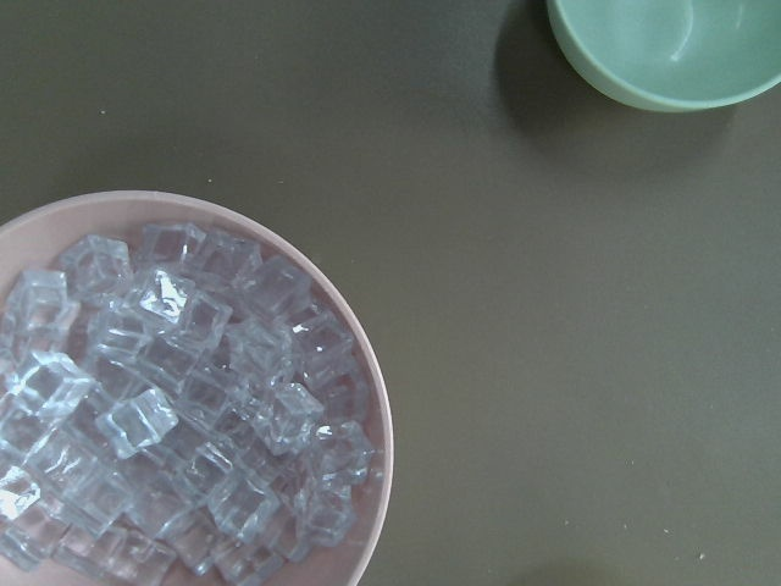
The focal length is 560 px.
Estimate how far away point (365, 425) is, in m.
0.239
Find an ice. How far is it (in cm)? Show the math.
Position in the image: (95, 265)
Edge pixels: (85, 237), (111, 299)
Span in the image = sqrt((111 - 85)**2 + (299 - 237)**2) = 67 px
Real span ~ 2.9 cm
Distance from the camera = focal length * real span / span in the image = 560 * 2.9 / 67 = 24.2 cm
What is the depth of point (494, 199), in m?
0.316
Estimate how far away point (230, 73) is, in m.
0.315
